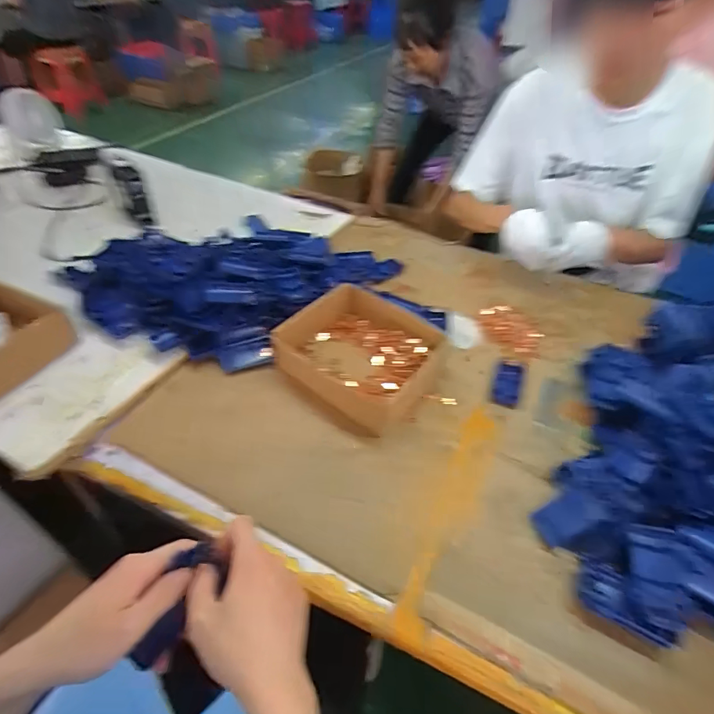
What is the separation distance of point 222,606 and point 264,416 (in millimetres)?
314

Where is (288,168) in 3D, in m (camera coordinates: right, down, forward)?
(-0.399, -1.092, 2.514)

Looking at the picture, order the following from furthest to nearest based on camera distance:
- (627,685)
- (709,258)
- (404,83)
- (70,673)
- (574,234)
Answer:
(404,83) → (709,258) → (574,234) → (627,685) → (70,673)

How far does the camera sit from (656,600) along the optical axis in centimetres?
44.4

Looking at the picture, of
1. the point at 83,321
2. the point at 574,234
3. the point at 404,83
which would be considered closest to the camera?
the point at 83,321

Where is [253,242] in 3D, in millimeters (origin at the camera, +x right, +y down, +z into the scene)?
(-204, -224, 852)

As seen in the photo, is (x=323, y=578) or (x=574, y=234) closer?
(x=323, y=578)

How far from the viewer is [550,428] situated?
62.1cm

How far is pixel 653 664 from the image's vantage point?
1.412ft

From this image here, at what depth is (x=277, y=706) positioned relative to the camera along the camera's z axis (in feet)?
0.93

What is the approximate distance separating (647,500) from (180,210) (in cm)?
103.1

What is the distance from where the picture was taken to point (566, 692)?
41.1 cm

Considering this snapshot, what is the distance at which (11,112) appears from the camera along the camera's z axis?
1.11 meters

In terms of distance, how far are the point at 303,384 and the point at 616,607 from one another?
1.490 feet

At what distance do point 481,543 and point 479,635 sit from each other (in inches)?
3.77

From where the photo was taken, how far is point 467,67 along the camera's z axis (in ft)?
4.96

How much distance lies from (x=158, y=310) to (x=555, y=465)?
62.0 centimetres

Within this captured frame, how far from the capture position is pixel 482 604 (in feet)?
1.52

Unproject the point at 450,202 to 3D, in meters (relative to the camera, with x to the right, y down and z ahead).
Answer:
(0.218, -0.361, 1.017)

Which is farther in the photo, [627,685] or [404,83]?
[404,83]

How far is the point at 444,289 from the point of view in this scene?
2.879 feet

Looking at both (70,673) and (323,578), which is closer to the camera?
(70,673)

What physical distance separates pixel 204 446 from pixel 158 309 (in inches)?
9.31
